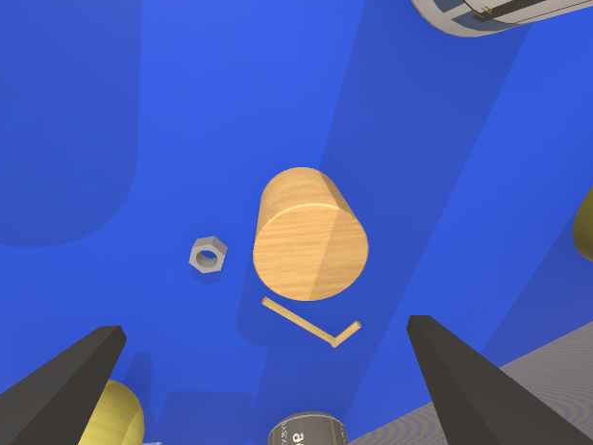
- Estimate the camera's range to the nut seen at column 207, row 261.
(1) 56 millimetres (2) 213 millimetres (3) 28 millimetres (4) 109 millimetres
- 4
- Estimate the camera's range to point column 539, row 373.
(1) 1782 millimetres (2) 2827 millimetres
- 1
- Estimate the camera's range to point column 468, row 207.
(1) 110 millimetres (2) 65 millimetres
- 1
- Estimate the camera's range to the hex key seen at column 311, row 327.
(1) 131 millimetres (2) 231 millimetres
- 1
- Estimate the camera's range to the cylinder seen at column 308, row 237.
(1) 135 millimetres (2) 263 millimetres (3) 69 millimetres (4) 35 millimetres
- 3
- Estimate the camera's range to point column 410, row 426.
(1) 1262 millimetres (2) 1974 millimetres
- 2
